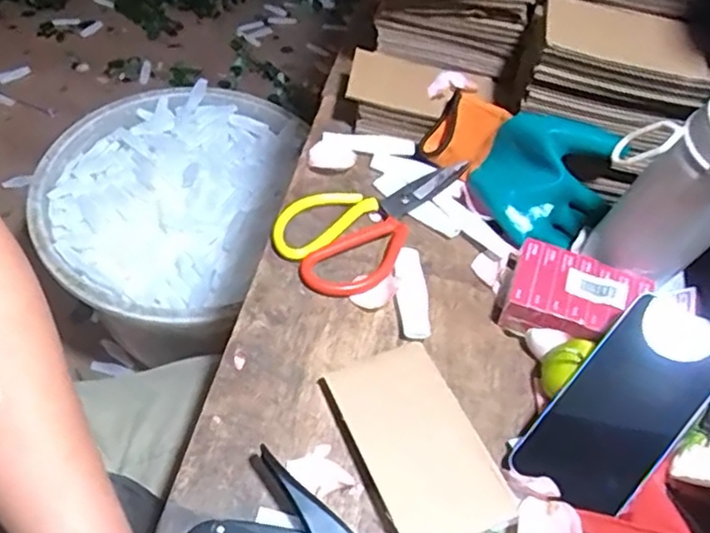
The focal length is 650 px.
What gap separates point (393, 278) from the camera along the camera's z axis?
0.55m

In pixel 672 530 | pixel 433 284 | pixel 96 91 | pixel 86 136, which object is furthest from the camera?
pixel 96 91

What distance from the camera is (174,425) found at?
20.53 inches

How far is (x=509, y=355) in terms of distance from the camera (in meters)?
0.53

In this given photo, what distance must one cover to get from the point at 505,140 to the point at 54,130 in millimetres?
1637

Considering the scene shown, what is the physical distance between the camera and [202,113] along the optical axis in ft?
4.39

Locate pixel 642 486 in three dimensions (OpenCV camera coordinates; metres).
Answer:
(0.191, 0.147, 0.450)

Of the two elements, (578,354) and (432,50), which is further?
(432,50)

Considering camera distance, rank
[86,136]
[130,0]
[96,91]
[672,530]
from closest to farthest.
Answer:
1. [672,530]
2. [86,136]
3. [96,91]
4. [130,0]

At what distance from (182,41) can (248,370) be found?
1872 millimetres

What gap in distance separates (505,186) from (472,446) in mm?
249

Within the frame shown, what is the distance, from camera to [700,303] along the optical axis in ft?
1.80

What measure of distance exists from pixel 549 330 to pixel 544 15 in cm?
30.8

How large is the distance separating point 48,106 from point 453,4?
157.1 centimetres

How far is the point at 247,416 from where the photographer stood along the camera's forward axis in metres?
0.47

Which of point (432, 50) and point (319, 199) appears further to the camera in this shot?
point (432, 50)

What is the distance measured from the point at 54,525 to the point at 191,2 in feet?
7.44

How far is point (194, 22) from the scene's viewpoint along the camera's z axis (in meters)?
2.21

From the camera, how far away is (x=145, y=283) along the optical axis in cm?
104.7

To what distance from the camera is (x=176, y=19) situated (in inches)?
86.83

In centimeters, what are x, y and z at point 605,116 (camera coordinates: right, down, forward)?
(21.6, -13.0, 58.2)

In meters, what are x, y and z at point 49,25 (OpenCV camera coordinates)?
(-1.019, -0.804, 2.118)

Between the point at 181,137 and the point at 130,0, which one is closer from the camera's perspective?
the point at 181,137
